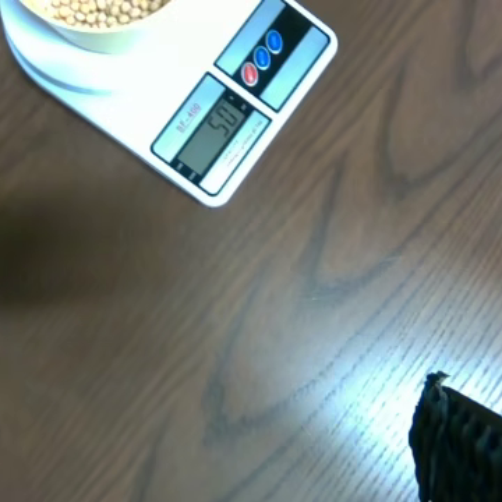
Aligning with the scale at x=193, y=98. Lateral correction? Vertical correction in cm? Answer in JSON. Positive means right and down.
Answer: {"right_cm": -0.8, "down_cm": -3.1}
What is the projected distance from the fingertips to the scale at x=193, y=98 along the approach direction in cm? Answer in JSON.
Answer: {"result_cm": 24.9}
